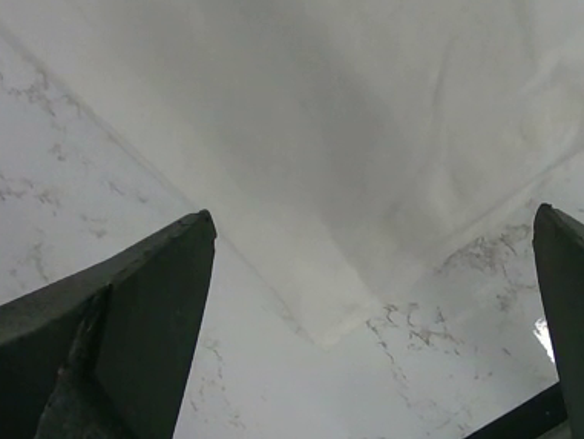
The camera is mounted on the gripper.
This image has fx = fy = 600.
<question>Along the approach vector, what's the offset from the TCP to the white cloth @ (354, 2) (cm)?</question>
<answer>9.1</answer>
<question>Lateral shift needed to align the end effector with the white cloth @ (354, 2) (cm)? Count right as positive.</question>
<answer>-0.6</answer>
